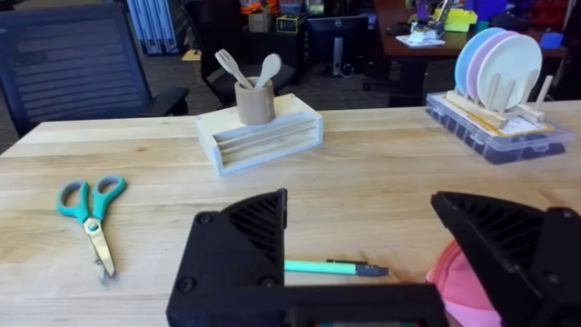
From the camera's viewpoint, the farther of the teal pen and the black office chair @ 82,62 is the black office chair.
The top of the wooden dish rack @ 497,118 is 2 inches above the tabletop.
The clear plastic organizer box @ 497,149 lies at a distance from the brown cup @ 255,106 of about 14 inches.
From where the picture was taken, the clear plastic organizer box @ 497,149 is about 19 inches away.
